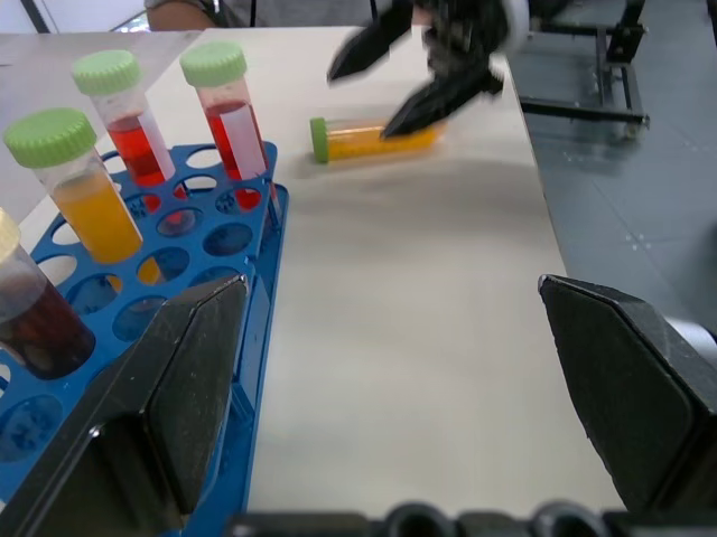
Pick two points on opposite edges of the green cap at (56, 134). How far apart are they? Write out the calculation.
Physical size ~ 3.3 cm
Endpoints: (14, 155), (87, 119)
Size in pixels = sqrt((87 - 14)**2 + (155 - 119)**2) = 81 px
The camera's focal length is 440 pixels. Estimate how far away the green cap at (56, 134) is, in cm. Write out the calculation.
Distance = focal length * physical size / size in pixels = 440 * 3.3 / 81 = 17.9 cm
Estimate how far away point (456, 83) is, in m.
0.258
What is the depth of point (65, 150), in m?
0.186
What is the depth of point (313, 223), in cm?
31.4
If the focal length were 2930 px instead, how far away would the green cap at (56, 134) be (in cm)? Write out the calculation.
Distance = focal length * physical size / size in pixels = 2930 * 3.3 / 81 = 119.4 cm
